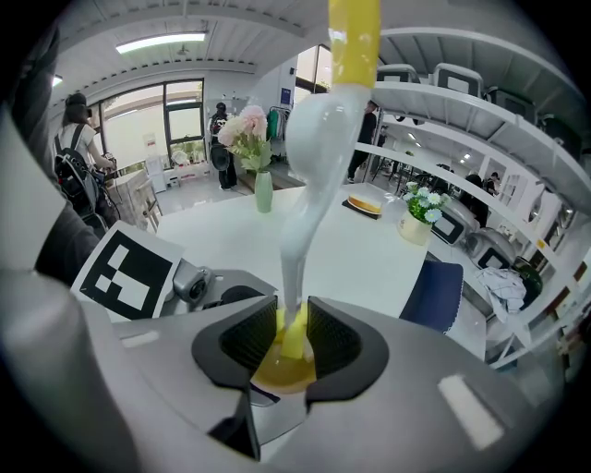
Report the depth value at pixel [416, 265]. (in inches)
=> 12.0 in
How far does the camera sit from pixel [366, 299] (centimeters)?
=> 22.8 cm
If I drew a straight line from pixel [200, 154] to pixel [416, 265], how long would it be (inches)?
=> 161.4 in
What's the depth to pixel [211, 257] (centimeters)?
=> 27.5 cm
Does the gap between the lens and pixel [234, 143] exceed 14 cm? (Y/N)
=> Y
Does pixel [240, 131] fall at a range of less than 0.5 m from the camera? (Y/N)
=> Y
